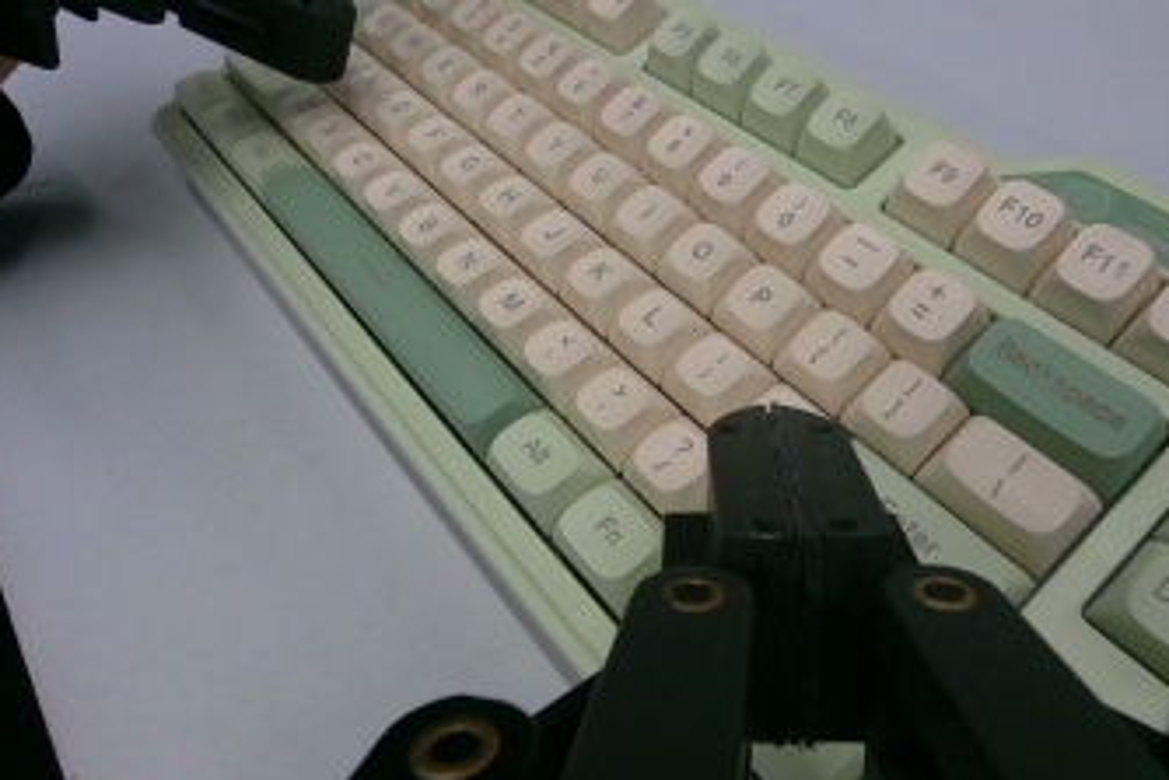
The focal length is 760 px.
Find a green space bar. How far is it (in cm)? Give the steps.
Location: (474, 390)
Edge pixels: (367, 328), (421, 279)
Span in pixels = √((421 − 367)² + (328 − 279)²) = 73 px
Physical span ≈ 1.7 cm
Distance from the camera = focal length × physical span / span in pixels = 760 × 1.7 / 73 = 17.7 cm
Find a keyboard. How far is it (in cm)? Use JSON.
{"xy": [596, 229], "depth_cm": 18.7}
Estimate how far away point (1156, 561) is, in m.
0.121
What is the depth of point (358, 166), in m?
0.207
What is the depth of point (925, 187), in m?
0.163
